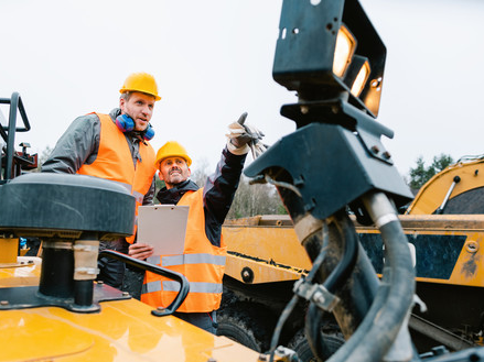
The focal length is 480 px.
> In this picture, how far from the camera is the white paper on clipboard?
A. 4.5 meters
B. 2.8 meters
B
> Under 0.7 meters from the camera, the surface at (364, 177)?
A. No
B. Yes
A
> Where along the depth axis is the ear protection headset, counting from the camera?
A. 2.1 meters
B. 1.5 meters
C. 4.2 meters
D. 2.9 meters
D
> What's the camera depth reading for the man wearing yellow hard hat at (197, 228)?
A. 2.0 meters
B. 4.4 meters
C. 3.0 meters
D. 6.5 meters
C
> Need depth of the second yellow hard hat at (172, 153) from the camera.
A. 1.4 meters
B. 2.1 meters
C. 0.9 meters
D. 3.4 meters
D
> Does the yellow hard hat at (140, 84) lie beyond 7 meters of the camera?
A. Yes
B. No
B
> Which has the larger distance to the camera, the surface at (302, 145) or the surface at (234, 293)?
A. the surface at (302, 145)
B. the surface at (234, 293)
B
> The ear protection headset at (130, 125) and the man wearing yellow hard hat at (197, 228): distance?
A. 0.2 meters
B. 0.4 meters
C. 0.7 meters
C
